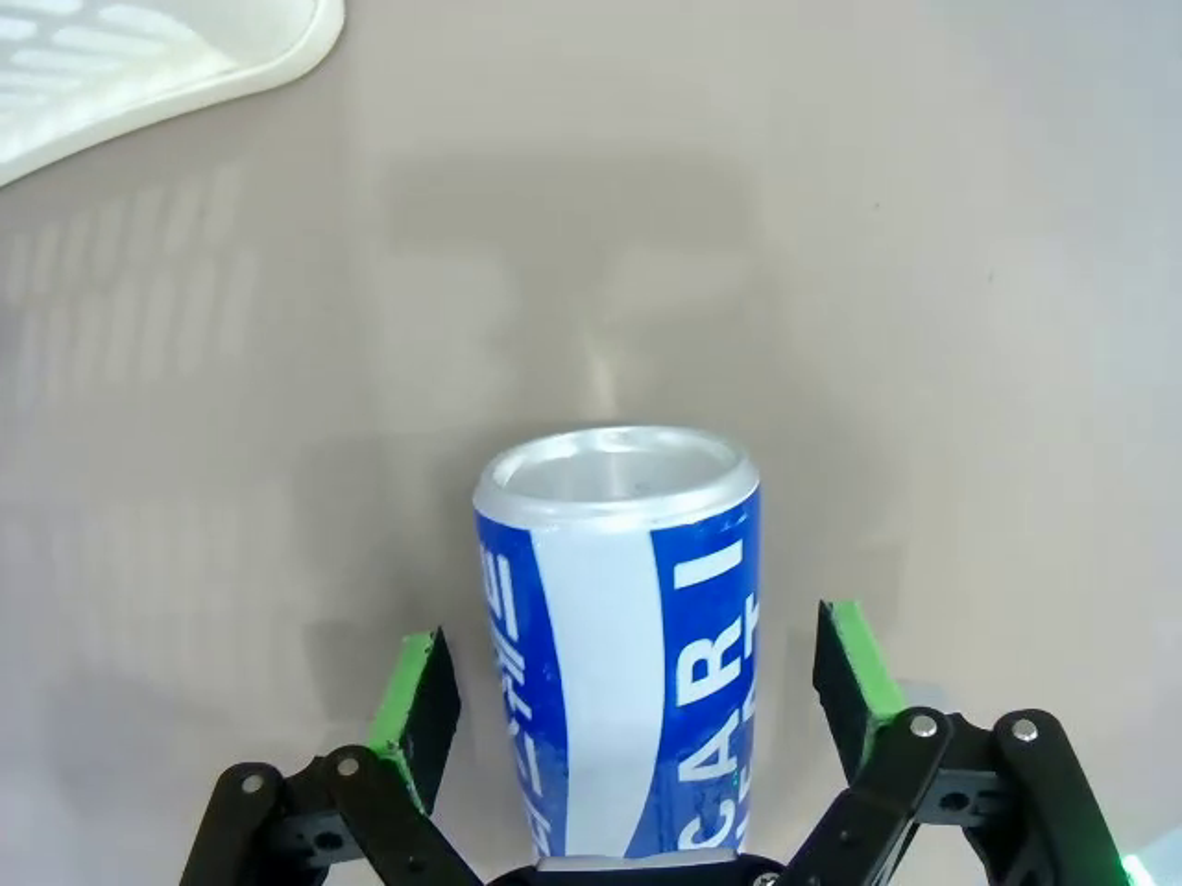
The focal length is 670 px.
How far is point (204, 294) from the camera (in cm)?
13.0
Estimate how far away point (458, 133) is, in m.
0.127
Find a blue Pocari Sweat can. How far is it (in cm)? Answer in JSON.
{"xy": [617, 534], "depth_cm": 9.7}
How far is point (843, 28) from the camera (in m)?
0.127
